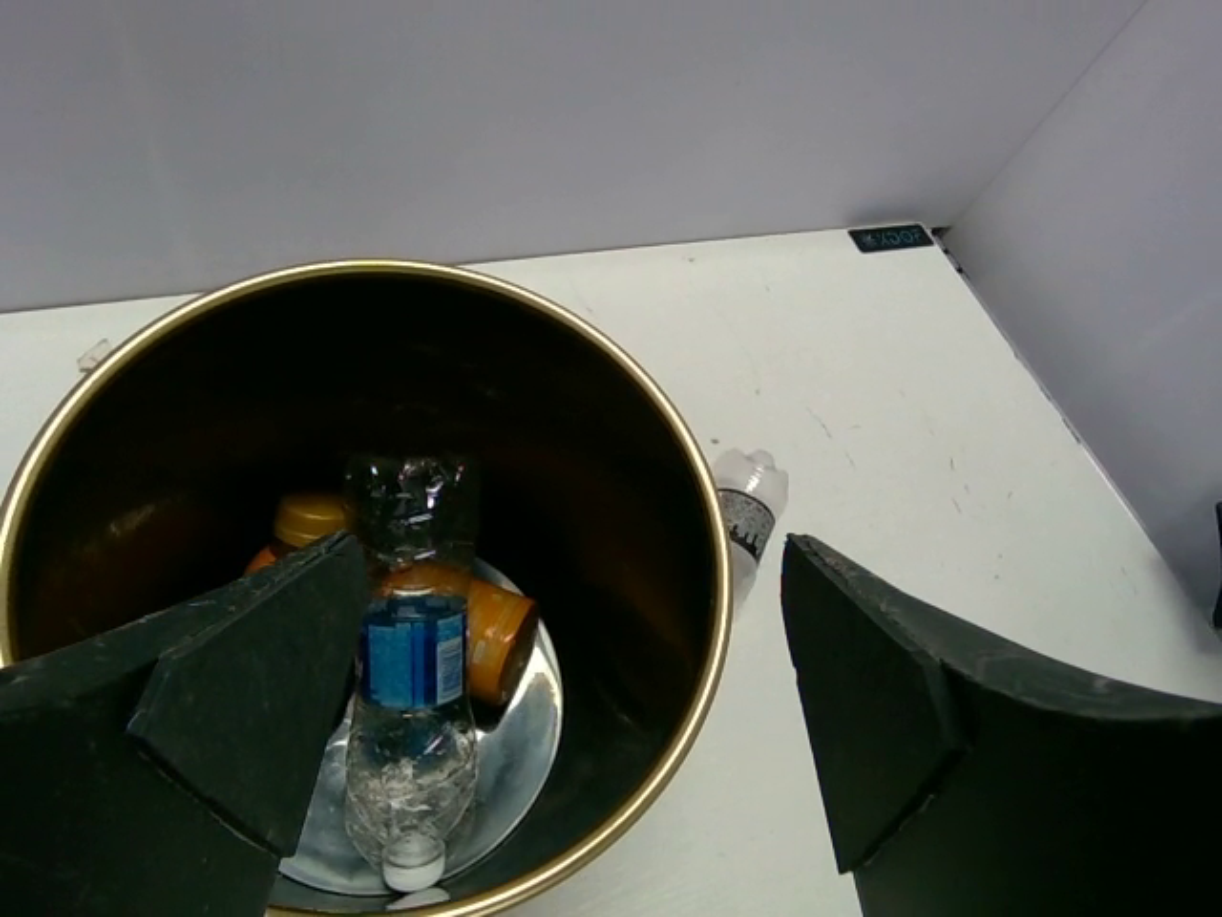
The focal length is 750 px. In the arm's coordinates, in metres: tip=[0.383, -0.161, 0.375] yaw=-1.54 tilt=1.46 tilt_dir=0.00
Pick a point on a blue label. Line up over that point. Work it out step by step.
Blue label: at (415, 654)
Going straight down, the gripper lands at: (441, 787)
Error right in the image ≈ -0.024 m
Error up in the image ≈ 0.049 m
Image right, in the arm's axes = (cos(yaw), sin(yaw)) = (cos(-1.54), sin(-1.54)) = (0.031, -1.000)
Image up, in the arm's axes = (-sin(yaw), cos(yaw)) = (1.000, 0.031)
Move = error right × image right + error up × image up = -0.024 × (0.031, -1.000) + 0.049 × (1.000, 0.031) = (0.048, 0.026) m
Target = tip + move = (0.383, -0.161) + (0.048, 0.026) = (0.431, -0.135) m
Length of the move = √(0.048² + 0.026²) = 0.055 m
Lined up already (within 0.02 m)? 0.055 ≥ 0.02, so no
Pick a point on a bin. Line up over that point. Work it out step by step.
Bin: at (688, 478)
Going straight down, the gripper lands at: (441, 787)
Error right in the image ≈ 0.061 m
Error up in the image ≈ 0.077 m
Image right, in the arm's axes = (cos(yaw), sin(yaw)) = (cos(-1.54), sin(-1.54)) = (0.031, -1.000)
Image up, in the arm's axes = (-sin(yaw), cos(yaw)) = (1.000, 0.031)
Move = error right × image right + error up × image up = 0.061 × (0.031, -1.000) + 0.077 × (1.000, 0.031) = (0.079, -0.059) m
Target = tip + move = (0.383, -0.161) + (0.079, -0.059) = (0.462, -0.220) m
Length of the move = √(0.079² + (-0.059)²) = 0.099 m
Lined up already (within 0.02 m)? 0.099 ≥ 0.02, so no
